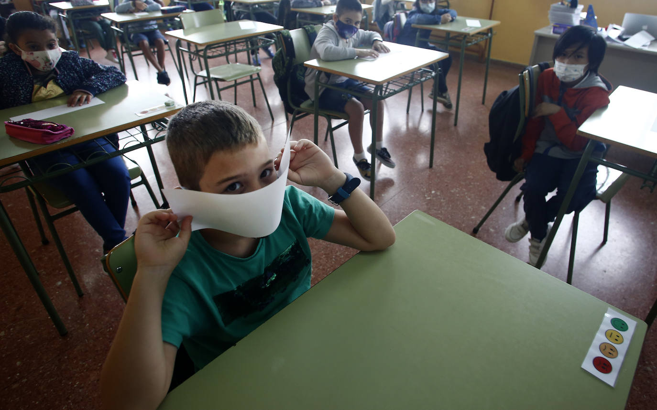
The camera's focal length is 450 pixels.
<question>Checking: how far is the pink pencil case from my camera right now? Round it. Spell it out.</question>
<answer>one hundred twenty-one centimetres</answer>
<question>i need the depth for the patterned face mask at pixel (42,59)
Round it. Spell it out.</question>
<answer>one hundred forty-nine centimetres</answer>
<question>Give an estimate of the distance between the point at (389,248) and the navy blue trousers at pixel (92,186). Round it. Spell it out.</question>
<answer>one hundred four centimetres</answer>
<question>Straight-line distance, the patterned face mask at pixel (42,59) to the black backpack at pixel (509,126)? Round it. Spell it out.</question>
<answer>one hundred fifty-seven centimetres</answer>
